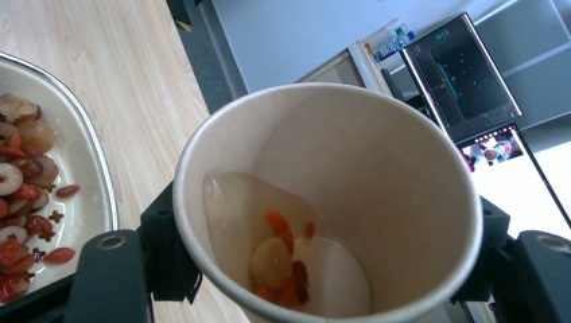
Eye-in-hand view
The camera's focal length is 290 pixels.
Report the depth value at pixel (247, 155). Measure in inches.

approx. 4.0 in

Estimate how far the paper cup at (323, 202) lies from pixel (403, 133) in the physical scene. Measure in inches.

approx. 2.1 in

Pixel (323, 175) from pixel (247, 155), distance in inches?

approx. 1.5 in

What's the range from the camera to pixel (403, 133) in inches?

approx. 3.6 in

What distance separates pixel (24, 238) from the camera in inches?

approx. 5.6 in

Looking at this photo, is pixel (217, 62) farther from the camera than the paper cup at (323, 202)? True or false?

true

